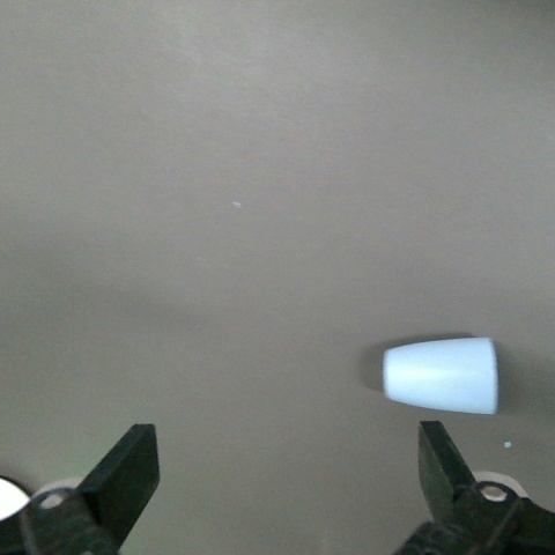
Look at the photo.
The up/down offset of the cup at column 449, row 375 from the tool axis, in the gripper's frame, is 5.4 cm down.
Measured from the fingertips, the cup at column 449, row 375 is 31.4 cm away.
